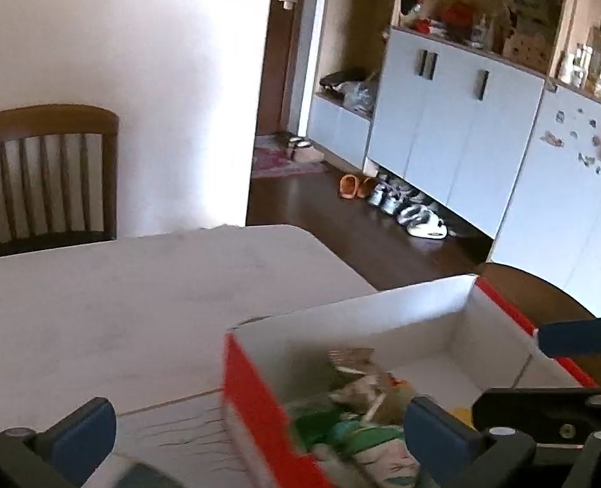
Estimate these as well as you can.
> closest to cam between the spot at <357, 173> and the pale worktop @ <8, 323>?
pale worktop @ <8, 323>
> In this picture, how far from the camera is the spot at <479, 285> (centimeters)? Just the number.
48.8
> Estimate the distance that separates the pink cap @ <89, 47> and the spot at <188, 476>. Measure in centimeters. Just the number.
Not in frame.
